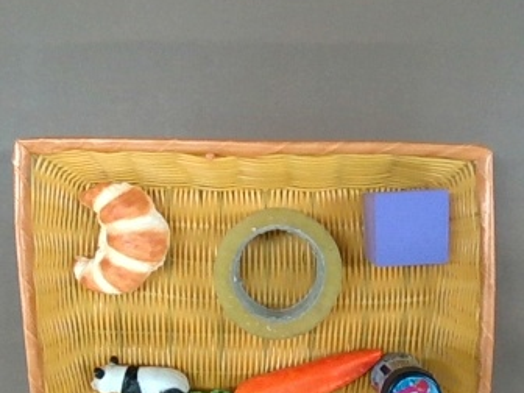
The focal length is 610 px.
With a barrier placed midway between the tape and the cube near <406, 223>, which side of it in the image, left or right, would the arm reach to grab the cube near <406, 223>?

right

From the camera's view, does putting your hand on the right side of the small bottle near <409, 392> and pushing move the small bottle near <409, 392> toward the tape?

yes

With the camera looking straight north, which compass direction, west or east, leads from the small bottle near <409, 392> toward the toy panda?

west

Someone mistakenly called the bigger of these two the smaller one. Which did they call smaller, the tray near <426, 311> or the small bottle near <409, 392>?

the tray

If the arm carries something sideways from the toy panda to the cube near <406, 223>, which direction does it move across the picture, left or right?

right

